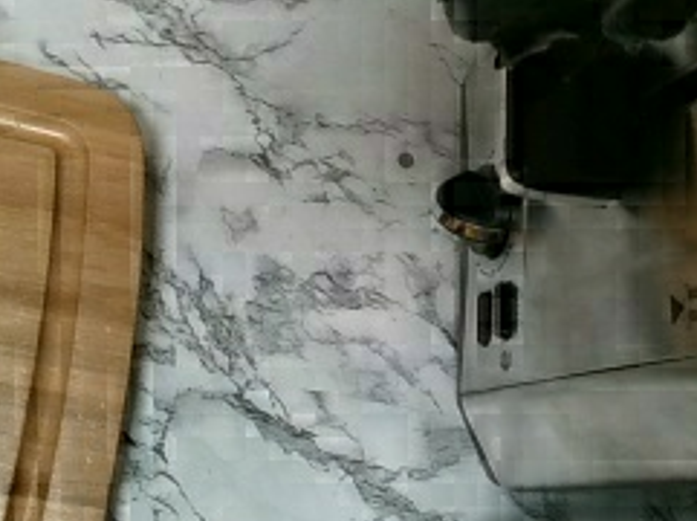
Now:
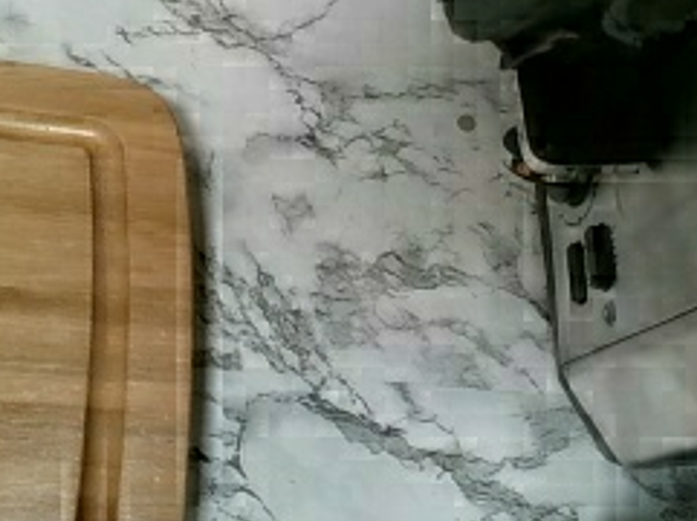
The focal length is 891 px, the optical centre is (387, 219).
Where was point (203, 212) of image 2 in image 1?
[155, 216]
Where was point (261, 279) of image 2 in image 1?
[202, 284]
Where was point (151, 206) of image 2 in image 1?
[109, 210]
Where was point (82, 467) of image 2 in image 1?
[20, 442]
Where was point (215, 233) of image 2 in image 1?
[164, 236]
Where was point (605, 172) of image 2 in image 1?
[520, 235]
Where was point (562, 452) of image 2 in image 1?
[452, 468]
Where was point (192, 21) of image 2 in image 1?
[163, 33]
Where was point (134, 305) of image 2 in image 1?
[84, 300]
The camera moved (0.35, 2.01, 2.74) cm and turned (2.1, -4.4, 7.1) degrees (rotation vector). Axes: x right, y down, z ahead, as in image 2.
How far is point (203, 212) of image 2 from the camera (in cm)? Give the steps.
Match in image 1: (155, 216)
Lens distortion: small
With the camera's turn undone = (155, 216) rotated by (-2.1, 4.4, -7.1) degrees = (230, 272)
Shift in y = 272 - 212 = 60 px
Pixels from centre = 272 - 219 = 53 px
Depth = (focal length * move down - pixels from centre * move ahead) / shift = (891 * 2.01 - 53 * 2.74) / 60 = (1790.91 - 145.22) / 60 = 1645.69 / 60 = 27.4 cm
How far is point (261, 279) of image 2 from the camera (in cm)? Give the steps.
Match in image 1: (202, 284)
Lens distortion: small
With the camera's turn undone = (202, 284) rotated by (-2.1, 4.4, -7.1) degrees = (283, 334)
Shift in y = 334 - 279 = 55 px
Pixels from centre = 334 - 219 = 115 px
Depth = (focal length * move down - pixels from centre * move ahead) / shift = (891 * 2.01 - 115 * 2.74) / 55 = (1790.91 - 315.1) / 55 = 1475.81 / 55 = 26.8 cm
